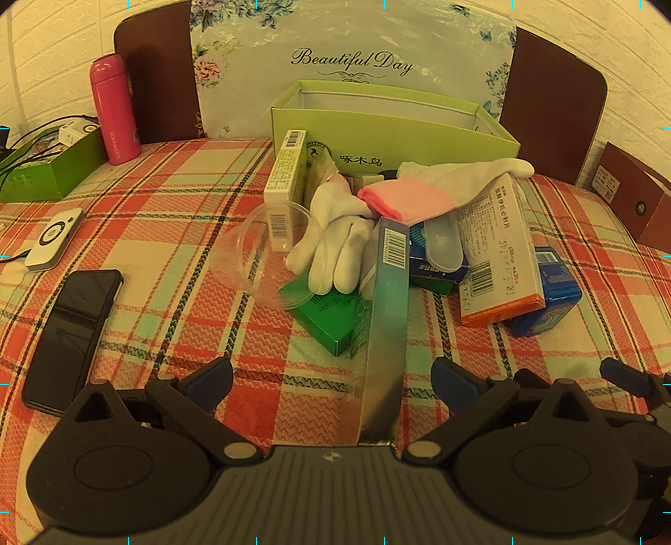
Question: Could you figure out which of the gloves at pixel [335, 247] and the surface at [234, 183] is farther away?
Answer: The surface at [234, 183]

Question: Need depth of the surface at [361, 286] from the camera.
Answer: About 21.4 cm

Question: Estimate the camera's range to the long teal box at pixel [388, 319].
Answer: About 16.5 cm

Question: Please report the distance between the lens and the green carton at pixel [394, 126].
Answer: About 29.0 cm

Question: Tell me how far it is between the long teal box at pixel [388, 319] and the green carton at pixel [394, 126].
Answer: About 22.4 cm

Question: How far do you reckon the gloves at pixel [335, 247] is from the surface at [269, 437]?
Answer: About 14.0 cm

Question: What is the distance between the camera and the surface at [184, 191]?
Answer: About 33.6 cm

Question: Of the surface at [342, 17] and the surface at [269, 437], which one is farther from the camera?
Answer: The surface at [342, 17]

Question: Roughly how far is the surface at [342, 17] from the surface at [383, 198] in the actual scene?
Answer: About 30.8 cm

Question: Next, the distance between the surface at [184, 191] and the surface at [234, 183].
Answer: About 6.4 cm

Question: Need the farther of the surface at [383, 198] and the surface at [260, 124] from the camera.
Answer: The surface at [260, 124]

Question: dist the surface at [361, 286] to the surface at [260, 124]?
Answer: About 37.5 cm

